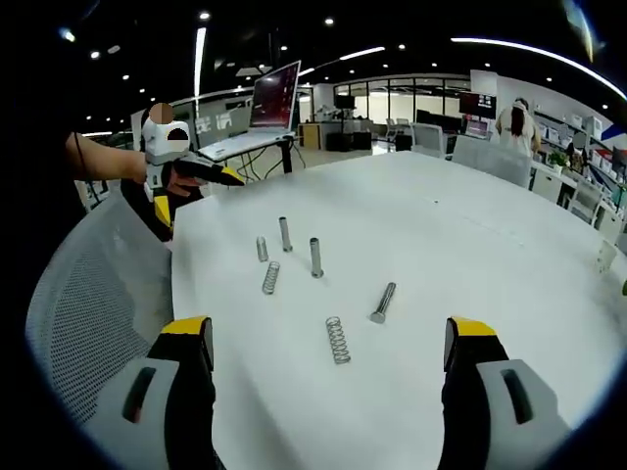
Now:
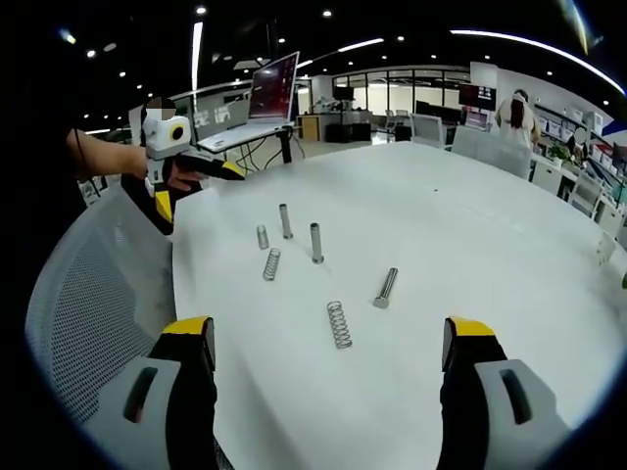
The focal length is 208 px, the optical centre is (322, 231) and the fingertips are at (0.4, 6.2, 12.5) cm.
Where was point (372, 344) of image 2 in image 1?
[370, 358]
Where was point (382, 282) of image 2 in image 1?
[380, 296]
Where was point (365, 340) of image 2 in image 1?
[363, 355]
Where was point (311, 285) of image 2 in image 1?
[310, 300]
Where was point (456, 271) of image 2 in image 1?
[454, 284]
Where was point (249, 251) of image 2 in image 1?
[248, 263]
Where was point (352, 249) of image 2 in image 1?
[351, 262]
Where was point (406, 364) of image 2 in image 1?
[403, 377]
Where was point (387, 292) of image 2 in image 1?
[384, 307]
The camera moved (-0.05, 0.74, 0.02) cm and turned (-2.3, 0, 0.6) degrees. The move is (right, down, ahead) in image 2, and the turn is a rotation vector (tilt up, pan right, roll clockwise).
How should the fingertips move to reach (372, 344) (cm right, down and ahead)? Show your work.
Same point in image 1: (370, 358)
Lens distortion: too large to triangulate
Estimated depth ≈ 17.7 cm
Right of the camera ≈ 4.9 cm
Down from the camera ≈ 11.0 cm
From the fingertips = (right, down, depth) - fingertips = (4.9, 11.0, 17.7) - (0.4, 6.2, 12.5) = (4.5, 4.8, 5.2) cm
Between the fingers? no
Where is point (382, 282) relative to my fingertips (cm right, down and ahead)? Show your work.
Same point in image 1: (380, 296)
Lens distortion: small
Without the rotation = (380, 296) rotated by (2.3, 0, -0.6) degrees = (380, 286)
Parallax in y = 286 - 282 = 4 px, too small to triangulate
Estimated depth ≈ 24.5 cm
Right of the camera ≈ 7.4 cm
Down from the camera ≈ 6.3 cm
From the fingertips = (right, down, depth) - fingertips = (7.4, 6.3, 24.5) - (0.4, 6.2, 12.5) = (7.0, 0.1, 12.0) cm
Between the fingers? no
